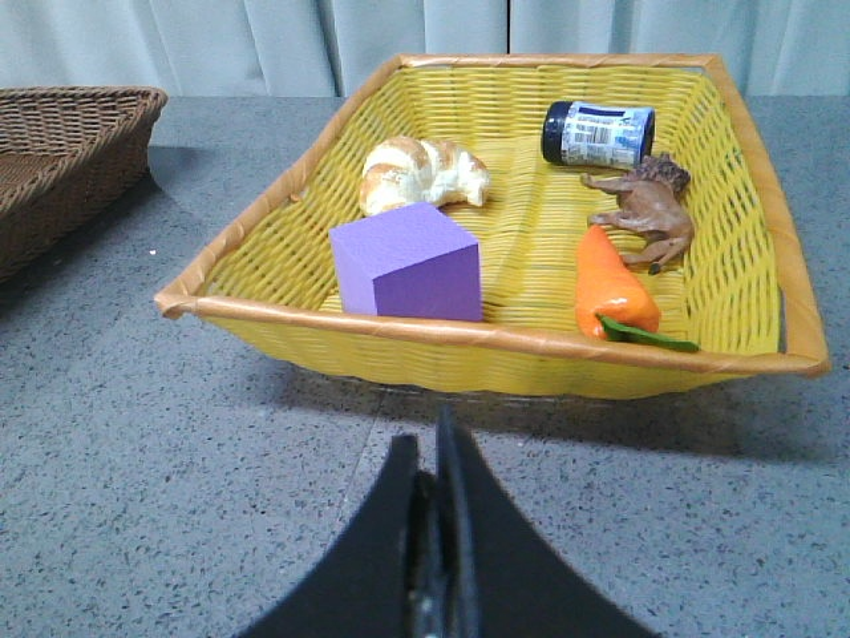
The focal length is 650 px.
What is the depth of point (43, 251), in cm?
49.5
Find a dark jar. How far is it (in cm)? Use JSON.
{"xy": [598, 133], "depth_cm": 49.3}
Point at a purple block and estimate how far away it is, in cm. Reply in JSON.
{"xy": [405, 261], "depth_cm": 31.8}
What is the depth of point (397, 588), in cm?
6.9
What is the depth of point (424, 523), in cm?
9.1
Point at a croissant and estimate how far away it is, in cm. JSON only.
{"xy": [419, 174], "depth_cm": 46.0}
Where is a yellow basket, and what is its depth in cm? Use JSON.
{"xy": [492, 339], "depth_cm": 26.9}
